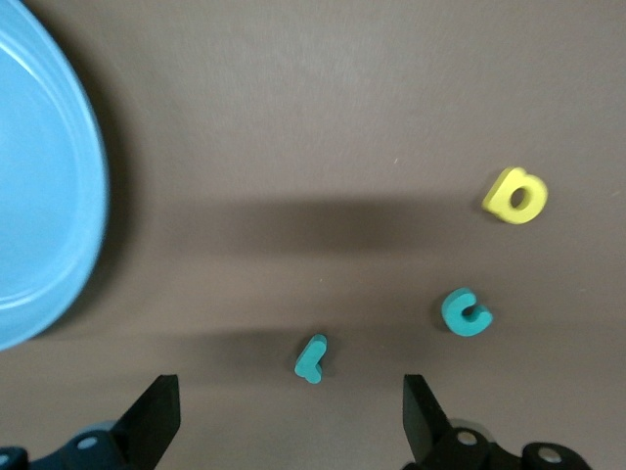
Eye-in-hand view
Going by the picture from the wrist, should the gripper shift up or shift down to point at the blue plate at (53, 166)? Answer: up
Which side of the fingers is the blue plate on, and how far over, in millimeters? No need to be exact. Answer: left: 124 millimetres
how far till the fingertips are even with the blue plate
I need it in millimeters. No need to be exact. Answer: around 36 millimetres
